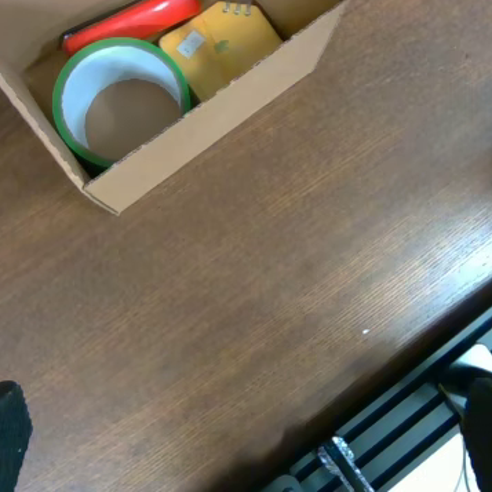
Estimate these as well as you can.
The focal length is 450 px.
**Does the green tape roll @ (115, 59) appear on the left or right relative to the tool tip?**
left

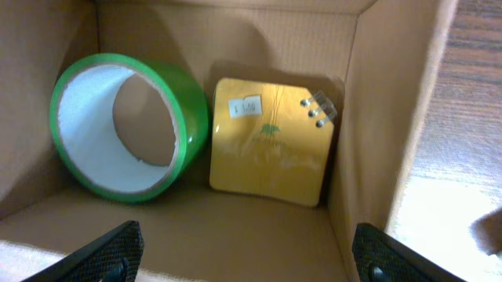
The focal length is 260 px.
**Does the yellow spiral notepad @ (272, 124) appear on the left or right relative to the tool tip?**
right

